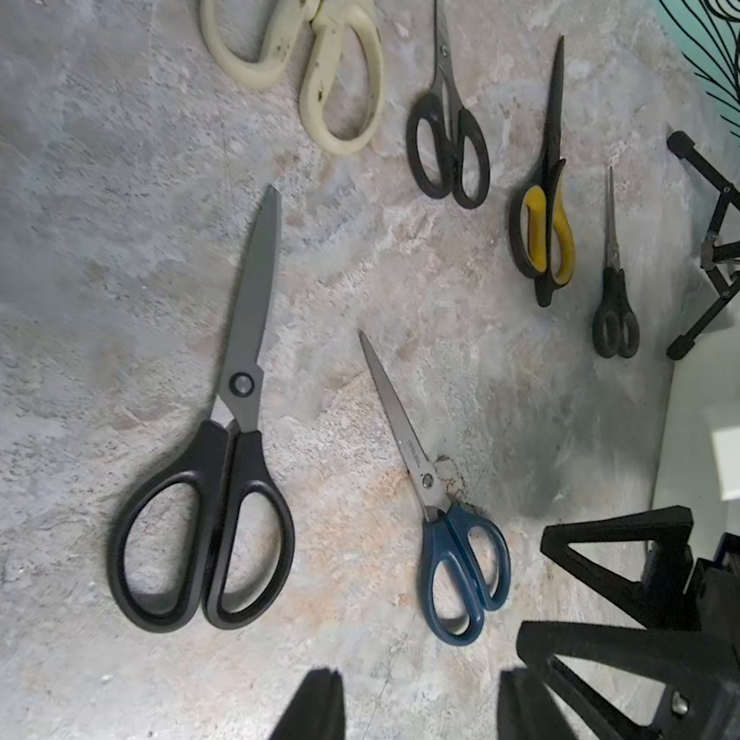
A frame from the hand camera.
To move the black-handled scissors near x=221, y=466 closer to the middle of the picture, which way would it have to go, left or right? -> right
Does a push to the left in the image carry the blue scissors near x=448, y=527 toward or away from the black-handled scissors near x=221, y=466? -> toward
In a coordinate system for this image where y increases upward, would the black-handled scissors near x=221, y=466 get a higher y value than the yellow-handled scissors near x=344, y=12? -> no
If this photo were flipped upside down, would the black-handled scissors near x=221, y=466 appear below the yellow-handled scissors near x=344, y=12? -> no
